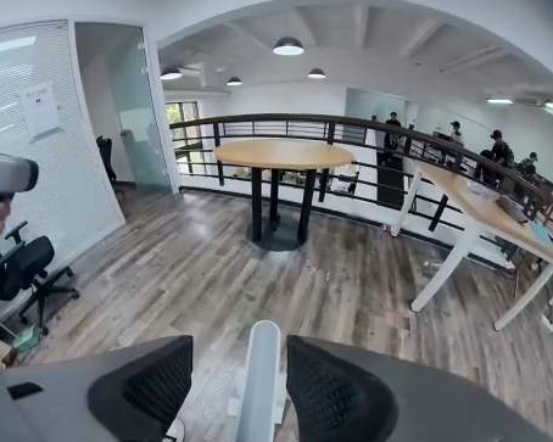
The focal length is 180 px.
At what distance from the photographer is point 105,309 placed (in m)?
0.827

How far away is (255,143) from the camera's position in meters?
1.504

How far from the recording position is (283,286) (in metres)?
1.181

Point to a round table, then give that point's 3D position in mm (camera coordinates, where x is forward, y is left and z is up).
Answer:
(283, 156), at (1069, -44, 374)

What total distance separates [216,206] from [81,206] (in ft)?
4.869

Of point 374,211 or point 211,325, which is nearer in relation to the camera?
point 211,325

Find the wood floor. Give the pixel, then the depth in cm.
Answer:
(340, 279), 127.0 cm

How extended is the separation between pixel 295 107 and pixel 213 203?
19.192ft

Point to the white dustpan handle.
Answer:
(258, 413)

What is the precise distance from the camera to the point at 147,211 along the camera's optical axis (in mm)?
2005

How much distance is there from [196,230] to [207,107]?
7.373 m

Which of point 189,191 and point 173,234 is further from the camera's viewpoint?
point 189,191

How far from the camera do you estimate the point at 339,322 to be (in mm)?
987

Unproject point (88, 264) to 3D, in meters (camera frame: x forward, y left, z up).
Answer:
(1.139, 1.733, -0.360)

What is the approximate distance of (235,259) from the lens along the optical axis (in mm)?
1366

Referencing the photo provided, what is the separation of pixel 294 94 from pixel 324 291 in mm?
6976

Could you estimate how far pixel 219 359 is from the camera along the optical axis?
28.76 inches

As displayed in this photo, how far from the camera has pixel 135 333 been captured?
756 millimetres

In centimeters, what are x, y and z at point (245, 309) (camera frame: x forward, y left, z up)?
(100.3, 17.3, -52.8)

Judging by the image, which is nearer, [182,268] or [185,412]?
[185,412]
